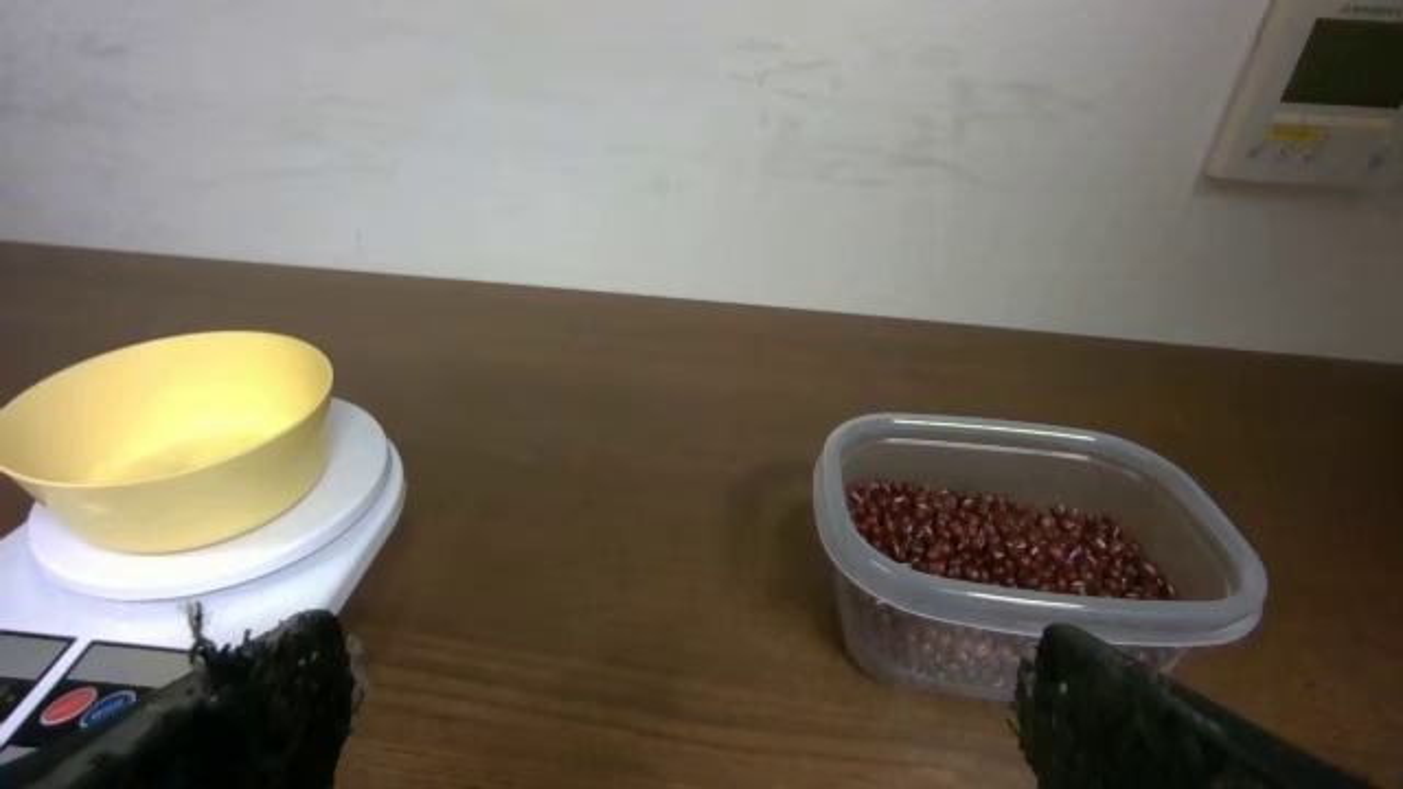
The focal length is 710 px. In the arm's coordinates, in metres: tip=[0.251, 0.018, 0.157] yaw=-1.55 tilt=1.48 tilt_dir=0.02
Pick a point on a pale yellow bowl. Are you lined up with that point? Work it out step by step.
Pale yellow bowl: pixel (163, 441)
Where the gripper would land, going straight down: below the image
Gap right in the image ~ -0.248 m
Gap up in the image ~ 0.210 m
Image right, in the arm's axes = (cos(yaw), sin(yaw)) = (cos(-1.55), sin(-1.55)) = (0.021, -1.000)
Image up, in the arm's axes = (-sin(yaw), cos(yaw)) = (1.000, 0.021)
Move = gap right * image right + gap up * image up = -0.248 * (0.021, -1.000) + 0.210 * (1.000, 0.021) = (0.205, 0.252) m
Target = tip + move = (0.251, 0.018) + (0.205, 0.252) = (0.456, 0.270) m
Distance to move = sqrt(0.205**2 + 0.252**2) = 0.325 m
Lined up (within 0.02 m)? 0.325 >= 0.02, so no
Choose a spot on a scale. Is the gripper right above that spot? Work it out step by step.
Scale: pixel (95, 623)
Where the gripper would land, going straight down: below the image
Gap right in the image ~ -0.223 m
Gap up in the image ~ 0.123 m
Image right, in the arm's axes = (cos(yaw), sin(yaw)) = (cos(-1.55), sin(-1.55)) = (0.021, -1.000)
Image up, in the arm's axes = (-sin(yaw), cos(yaw)) = (1.000, 0.021)
Move = gap right * image right + gap up * image up = -0.223 * (0.021, -1.000) + 0.123 * (1.000, 0.021) = (0.118, 0.226) m
Target = tip + move = (0.251, 0.018) + (0.118, 0.226) = (0.369, 0.244) m
Distance to move = sqrt(0.118**2 + 0.226**2) = 0.255 m
Lined up (within 0.02 m)? 0.255 >= 0.02, so no
